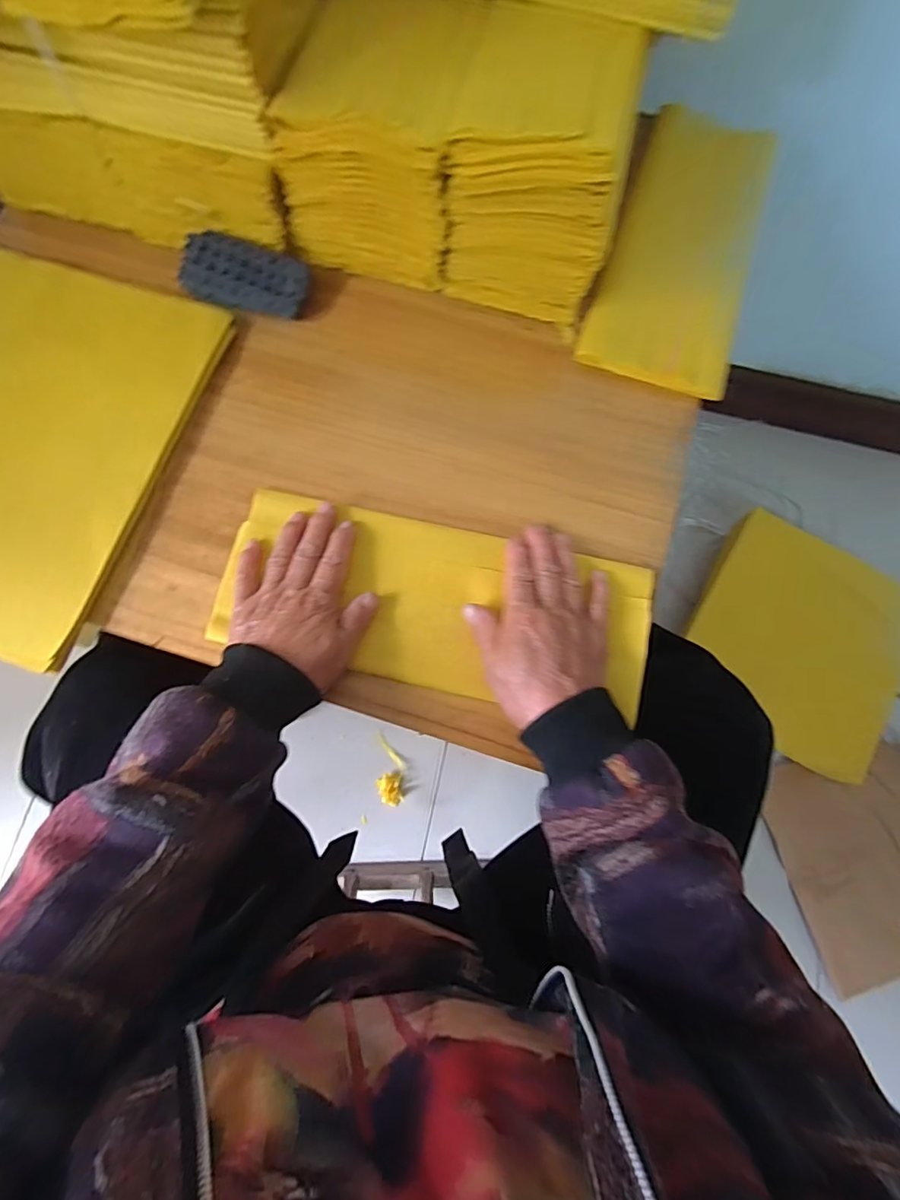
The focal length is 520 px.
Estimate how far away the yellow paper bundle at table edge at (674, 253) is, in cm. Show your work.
Edge pixels: (724, 126), (648, 385)
True size ≈ 25.0 cm
Size in pixels = √((724 - 648)² + (385 - 126)²) = 270 px
Distance = focal length × true size / size in pixels = 520 × 25.0 / 270 = 48.1 cm
